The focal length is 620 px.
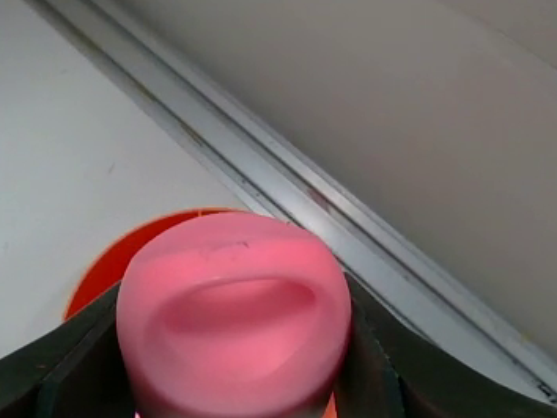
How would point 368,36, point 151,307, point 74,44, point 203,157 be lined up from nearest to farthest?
point 151,307 < point 368,36 < point 203,157 < point 74,44

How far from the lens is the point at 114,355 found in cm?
11.3

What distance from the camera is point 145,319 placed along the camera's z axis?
10.9cm

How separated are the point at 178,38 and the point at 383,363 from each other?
0.499 metres

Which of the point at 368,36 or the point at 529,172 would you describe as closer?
the point at 529,172

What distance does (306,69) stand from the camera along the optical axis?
0.461 meters

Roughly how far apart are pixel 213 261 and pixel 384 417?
0.042 m

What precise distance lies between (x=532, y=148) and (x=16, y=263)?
33.9 centimetres

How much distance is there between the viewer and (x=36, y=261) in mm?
422

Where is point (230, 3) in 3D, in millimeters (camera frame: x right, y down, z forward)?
(-37, -158, 478)

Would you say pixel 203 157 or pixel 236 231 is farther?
pixel 203 157

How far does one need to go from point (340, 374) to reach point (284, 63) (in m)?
0.373

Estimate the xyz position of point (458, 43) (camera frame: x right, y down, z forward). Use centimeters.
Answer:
(10.3, -9.5, 35.7)

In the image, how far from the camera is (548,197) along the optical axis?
37.1 centimetres

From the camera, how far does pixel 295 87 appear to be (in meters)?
0.479

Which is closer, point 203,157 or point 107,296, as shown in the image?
point 107,296

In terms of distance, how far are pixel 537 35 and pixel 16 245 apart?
35.2cm

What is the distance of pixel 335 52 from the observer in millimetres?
430

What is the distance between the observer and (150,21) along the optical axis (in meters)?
0.564

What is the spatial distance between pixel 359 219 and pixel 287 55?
134 millimetres

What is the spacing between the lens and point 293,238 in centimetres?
11.7

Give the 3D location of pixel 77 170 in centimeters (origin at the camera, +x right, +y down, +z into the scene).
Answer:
(-14.9, -2.9, 45.6)

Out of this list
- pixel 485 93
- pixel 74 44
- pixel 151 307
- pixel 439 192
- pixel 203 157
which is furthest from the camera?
pixel 74 44
